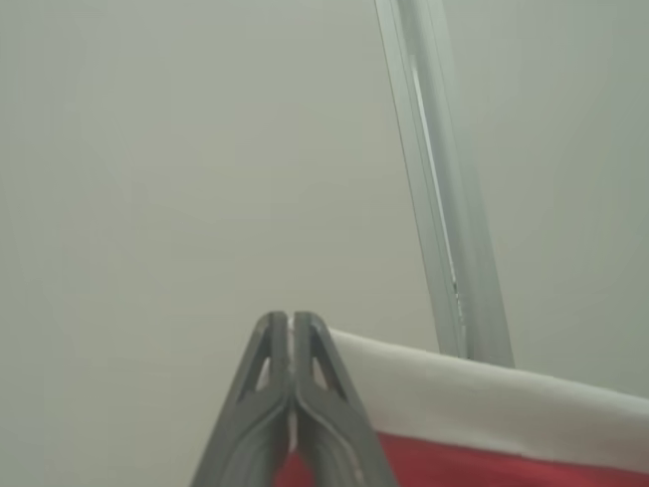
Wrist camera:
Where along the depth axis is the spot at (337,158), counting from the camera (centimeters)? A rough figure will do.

48

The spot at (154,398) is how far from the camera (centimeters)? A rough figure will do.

39

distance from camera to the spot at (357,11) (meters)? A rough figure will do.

0.52

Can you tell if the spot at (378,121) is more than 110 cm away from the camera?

no

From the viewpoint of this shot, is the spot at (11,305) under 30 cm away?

no

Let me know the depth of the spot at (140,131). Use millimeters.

430

